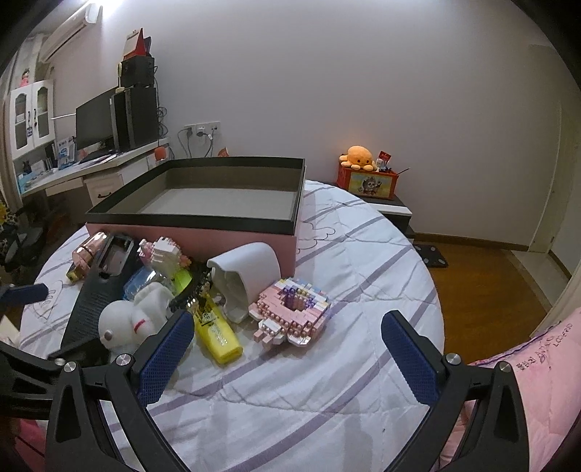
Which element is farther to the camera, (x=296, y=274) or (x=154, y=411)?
(x=296, y=274)

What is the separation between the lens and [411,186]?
4.360ft

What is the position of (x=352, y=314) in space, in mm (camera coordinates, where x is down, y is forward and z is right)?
(53, 171, 53)

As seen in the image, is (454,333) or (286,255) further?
(454,333)

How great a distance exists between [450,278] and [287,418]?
5.112ft

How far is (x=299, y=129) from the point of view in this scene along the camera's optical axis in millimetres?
1173

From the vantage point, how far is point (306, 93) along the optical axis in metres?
1.040

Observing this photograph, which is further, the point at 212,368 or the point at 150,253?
the point at 150,253

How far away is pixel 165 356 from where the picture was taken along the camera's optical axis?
2.88 inches

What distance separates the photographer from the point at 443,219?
144.8 cm

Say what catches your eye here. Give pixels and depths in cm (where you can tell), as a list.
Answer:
- pink brick model (294, 314): 14.6 cm
- pink quilt (537, 381)
- yellow tube (216, 332): 14.4 cm
- orange plush octopus (360, 156): 106.5 cm
- white cup (247, 276): 15.6 cm
- monitor (94, 127)

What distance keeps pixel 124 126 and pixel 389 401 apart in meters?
1.399

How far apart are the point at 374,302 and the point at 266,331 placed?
0.322 ft

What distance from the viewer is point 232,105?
108.4cm

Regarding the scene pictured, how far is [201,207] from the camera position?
32.3cm

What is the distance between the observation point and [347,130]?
115.8cm

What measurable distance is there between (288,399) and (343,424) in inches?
1.49

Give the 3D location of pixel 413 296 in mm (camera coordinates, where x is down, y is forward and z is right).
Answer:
(45, 185, 120)
